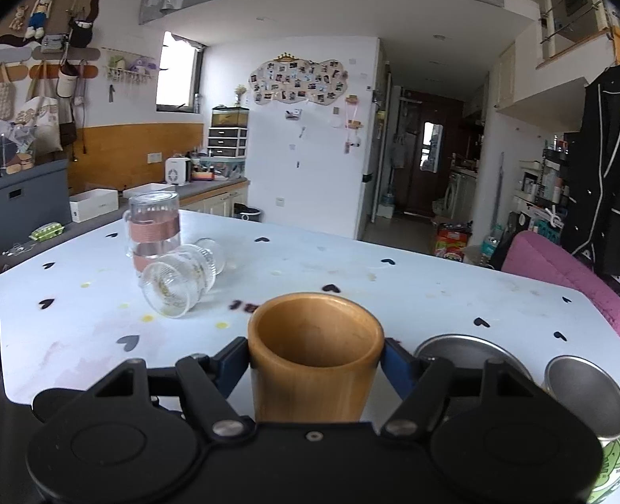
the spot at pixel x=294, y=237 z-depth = 2.0 ft
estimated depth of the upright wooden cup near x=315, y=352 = 0.5 ft
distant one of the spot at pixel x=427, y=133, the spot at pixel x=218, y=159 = The spot at pixel x=427, y=133
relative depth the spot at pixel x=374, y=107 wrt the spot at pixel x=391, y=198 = -5.5 ft
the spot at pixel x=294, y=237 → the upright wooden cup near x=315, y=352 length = 1.5 ft
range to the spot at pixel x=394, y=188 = 13.6 ft
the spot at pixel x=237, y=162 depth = 8.3 ft
